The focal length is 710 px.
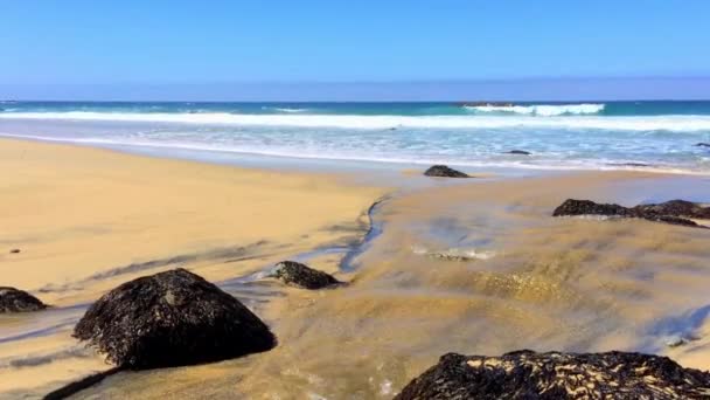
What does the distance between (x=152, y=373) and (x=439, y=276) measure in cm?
273

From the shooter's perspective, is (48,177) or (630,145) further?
(630,145)

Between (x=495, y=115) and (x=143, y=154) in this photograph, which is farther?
(x=495, y=115)

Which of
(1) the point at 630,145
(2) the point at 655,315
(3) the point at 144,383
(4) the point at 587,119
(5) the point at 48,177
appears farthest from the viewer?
(4) the point at 587,119

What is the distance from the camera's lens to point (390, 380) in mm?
3660

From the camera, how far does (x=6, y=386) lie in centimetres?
349

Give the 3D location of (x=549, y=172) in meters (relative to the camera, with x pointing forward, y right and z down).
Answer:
(14.52, 3.96, -0.56)

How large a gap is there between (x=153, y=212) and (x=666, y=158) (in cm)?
1388

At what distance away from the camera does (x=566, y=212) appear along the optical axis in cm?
830

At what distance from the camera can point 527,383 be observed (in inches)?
99.7

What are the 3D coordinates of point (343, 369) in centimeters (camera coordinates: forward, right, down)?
(381, -6, 90)

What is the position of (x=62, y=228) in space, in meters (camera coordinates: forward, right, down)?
(7.99, -3.28, 0.32)

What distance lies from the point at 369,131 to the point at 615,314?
28.0 meters

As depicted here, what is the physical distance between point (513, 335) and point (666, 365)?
192 centimetres

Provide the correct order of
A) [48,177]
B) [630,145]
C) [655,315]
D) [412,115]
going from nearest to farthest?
[655,315], [48,177], [630,145], [412,115]

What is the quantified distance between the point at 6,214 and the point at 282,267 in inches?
189

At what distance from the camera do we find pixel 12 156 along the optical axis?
16641 millimetres

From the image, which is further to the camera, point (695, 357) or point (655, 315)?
point (655, 315)

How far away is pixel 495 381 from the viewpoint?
258 centimetres

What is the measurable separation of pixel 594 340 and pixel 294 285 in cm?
224

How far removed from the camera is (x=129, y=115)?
2327 inches

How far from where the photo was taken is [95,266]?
252 inches

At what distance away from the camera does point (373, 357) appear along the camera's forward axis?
3969 mm
